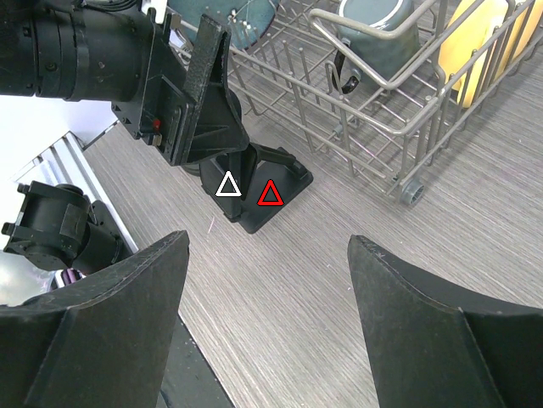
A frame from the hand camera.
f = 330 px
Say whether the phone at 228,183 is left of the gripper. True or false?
true
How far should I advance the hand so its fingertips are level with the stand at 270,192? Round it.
8 inches forward.
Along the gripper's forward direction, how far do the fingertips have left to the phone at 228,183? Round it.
Estimated 6 inches.
